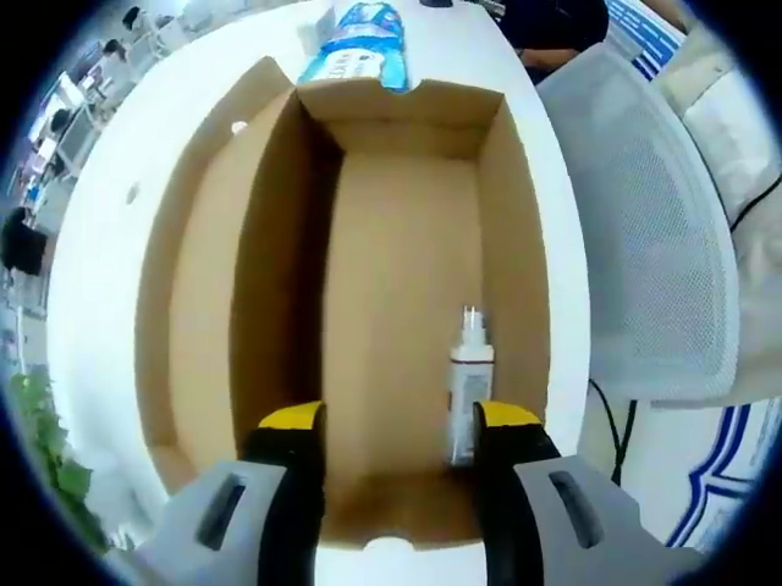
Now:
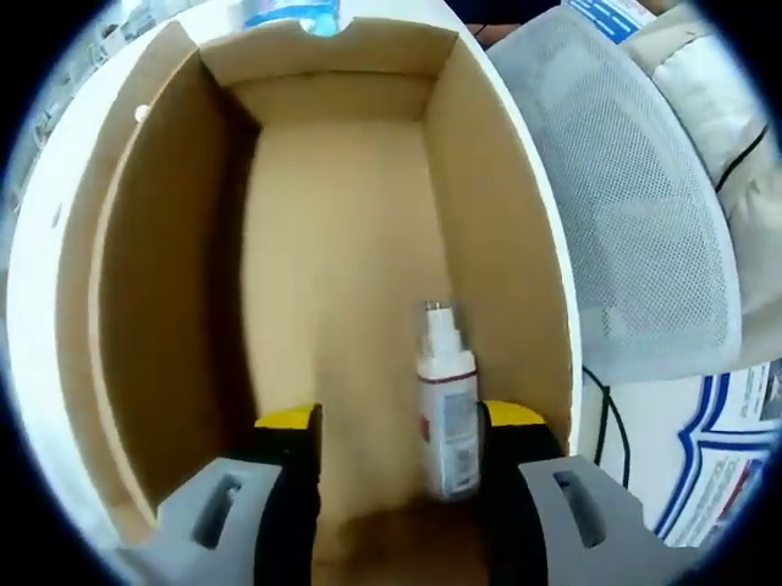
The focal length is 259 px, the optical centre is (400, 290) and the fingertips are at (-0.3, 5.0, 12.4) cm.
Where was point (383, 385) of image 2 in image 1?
[422, 363]
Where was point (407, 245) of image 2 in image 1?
[454, 261]
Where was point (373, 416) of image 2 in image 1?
[410, 386]
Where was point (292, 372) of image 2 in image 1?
[354, 347]
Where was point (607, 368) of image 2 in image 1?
[610, 382]
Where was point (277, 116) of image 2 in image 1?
[359, 145]
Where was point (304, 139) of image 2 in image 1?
[381, 168]
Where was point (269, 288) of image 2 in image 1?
[346, 283]
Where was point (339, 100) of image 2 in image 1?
[409, 139]
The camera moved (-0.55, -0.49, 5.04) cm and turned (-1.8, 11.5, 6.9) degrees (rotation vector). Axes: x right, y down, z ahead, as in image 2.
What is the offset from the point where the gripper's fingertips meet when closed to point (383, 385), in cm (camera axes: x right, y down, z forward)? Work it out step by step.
Same point in image 1: (422, 363)
Lens distortion: small
Without the rotation = (422, 363) rotated by (1.8, -11.5, -6.9) degrees = (378, 354)
Shift in y = 354 - 385 = -31 px
Pixels from centre = 354 - 290 = 64 px
Depth = (focal length * move down - pixels from centre * move ahead) / shift = (259 * (-0.49) - 64 * 5.04) / (-31) = (-126.91 - 322.56) / (-31) = -449.47 / (-31) = 14.5 cm
Right of the camera ~ -1.0 cm
Down from the camera ~ 5.6 cm
Offset = (right, down, depth) - fingertips = (-1.0, 5.6, 14.5) - (-0.3, 5.0, 12.4) = (-0.7, 0.6, 2.1) cm
Is that point where the fingertips would close? no
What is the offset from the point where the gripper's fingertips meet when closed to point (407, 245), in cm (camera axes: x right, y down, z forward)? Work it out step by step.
Same point in image 1: (454, 261)
Lens distortion: too large to triangulate
Depth ~ 15.6 cm
Right of the camera = (x - centre x) * depth / focal length = (407 - 400) * 15.6 / 259 = 0.4 cm
Down from the camera = (y - centre y) * depth / focal length = (245 - 290) * 15.6 / 259 = -2.7 cm
Offset = (right, down, depth) - fingertips = (0.4, -2.7, 15.6) - (-0.3, 5.0, 12.4) = (0.7, -7.7, 3.2) cm
Is that point where the fingertips would close? no
